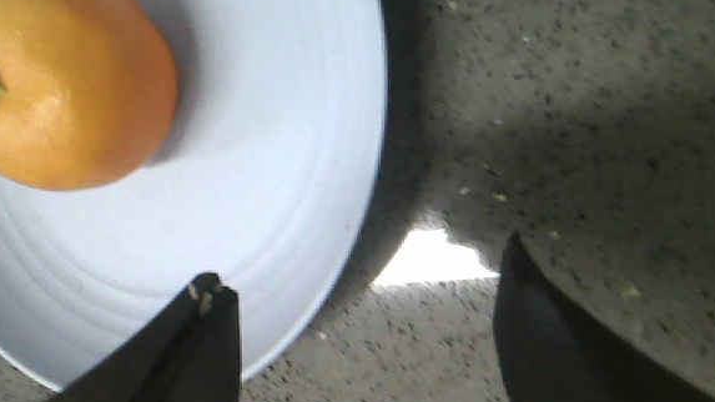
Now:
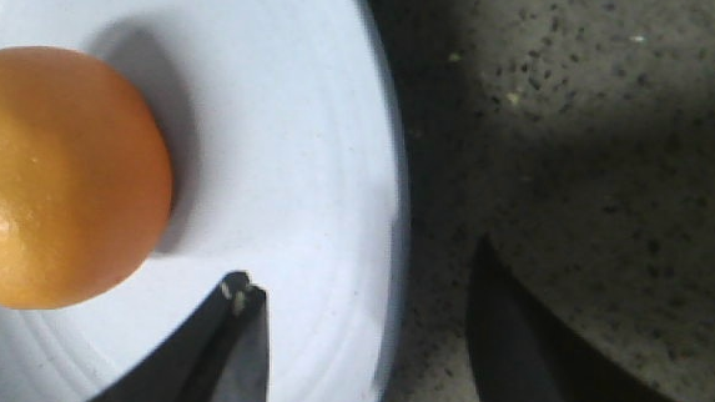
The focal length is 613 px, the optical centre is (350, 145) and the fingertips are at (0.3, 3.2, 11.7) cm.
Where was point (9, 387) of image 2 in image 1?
out of view
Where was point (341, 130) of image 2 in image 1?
[324, 36]
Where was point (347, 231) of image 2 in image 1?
[328, 115]
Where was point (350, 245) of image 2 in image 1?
[330, 125]
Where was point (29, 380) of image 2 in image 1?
[15, 297]
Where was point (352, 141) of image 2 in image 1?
[334, 44]
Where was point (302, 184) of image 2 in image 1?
[290, 84]
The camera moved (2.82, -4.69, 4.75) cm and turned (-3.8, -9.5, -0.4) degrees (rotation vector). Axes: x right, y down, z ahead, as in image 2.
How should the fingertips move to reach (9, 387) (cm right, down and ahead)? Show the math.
Match in image 1: out of view, so can't triangulate
Estimated depth ≈ 23.5 cm
Right of the camera ≈ -12.9 cm
Down from the camera ≈ 9.2 cm
From the fingertips = (right, down, depth) - fingertips = (-12.9, 9.2, 23.5) - (0.3, 3.2, 11.7) = (-13.2, 6.0, 11.8) cm
Would closing now pinch that exact spot? no
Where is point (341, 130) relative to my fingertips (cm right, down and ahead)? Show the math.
Match in image 1: (324, 36)
Lens distortion: small
With the camera's turn undone = (324, 36) rotated by (3.8, 9.5, 0.4) degrees = (427, -7)
Shift in y = -7 - 130 = -137 px
Pixels from centre = -7 - 145 = -152 px
Depth = (focal length × move down - pixels from centre × move ahead) / shift = (613 × (-4.69) - (-152) × 4.75) / (-137) = (-2874.97 - (-722)) / (-137) = -2152.97 / (-137) = 15.7 cm
Right of the camera = (x - centre x) × depth / focal length = (341 - 350) × 15.7 / 613 = -0.2 cm
Down from the camera = (y - centre y) × depth / focal length = (130 - 145) × 15.7 / 613 = -0.4 cm
From the fingertips = (right, down, depth) - fingertips = (-0.2, -0.4, 15.7) - (0.3, 3.2, 11.7) = (-0.5, -3.6, 4.0) cm
Would closing now pinch that exact spot? no
